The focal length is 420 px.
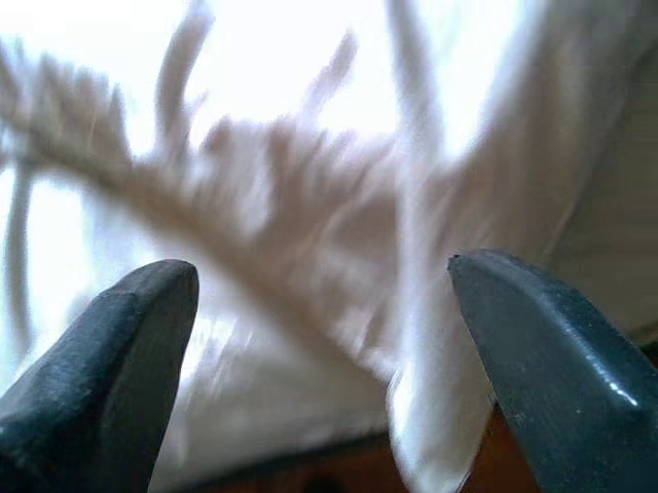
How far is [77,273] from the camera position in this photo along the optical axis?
0.188 metres

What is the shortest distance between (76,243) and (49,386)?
0.161 meters

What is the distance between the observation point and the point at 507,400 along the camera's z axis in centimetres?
8.1

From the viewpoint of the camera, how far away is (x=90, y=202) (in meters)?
0.198

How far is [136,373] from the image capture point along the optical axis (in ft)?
0.211

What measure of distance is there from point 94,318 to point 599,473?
0.080 m

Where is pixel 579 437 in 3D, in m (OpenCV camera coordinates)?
(0.038, 0.030, 0.062)

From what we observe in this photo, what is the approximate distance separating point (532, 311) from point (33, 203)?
0.224 metres

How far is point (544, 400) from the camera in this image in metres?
0.069

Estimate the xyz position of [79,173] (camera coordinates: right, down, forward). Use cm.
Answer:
(-12.4, -3.3, 20.3)

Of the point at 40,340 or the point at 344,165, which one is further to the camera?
the point at 40,340

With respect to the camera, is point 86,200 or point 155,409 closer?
point 155,409

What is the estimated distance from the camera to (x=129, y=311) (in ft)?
0.220

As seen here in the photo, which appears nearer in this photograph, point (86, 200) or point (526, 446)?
point (526, 446)

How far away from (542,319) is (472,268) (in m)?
0.027

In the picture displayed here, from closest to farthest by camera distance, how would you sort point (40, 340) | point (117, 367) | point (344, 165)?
1. point (117, 367)
2. point (344, 165)
3. point (40, 340)

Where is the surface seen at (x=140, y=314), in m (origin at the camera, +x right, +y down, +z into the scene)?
(-0.031, 0.012, 0.067)

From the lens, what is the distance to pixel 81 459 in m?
0.054

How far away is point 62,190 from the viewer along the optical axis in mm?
201

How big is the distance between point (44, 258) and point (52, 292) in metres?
0.018

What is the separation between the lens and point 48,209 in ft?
0.652

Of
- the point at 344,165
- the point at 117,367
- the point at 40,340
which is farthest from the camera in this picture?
the point at 40,340
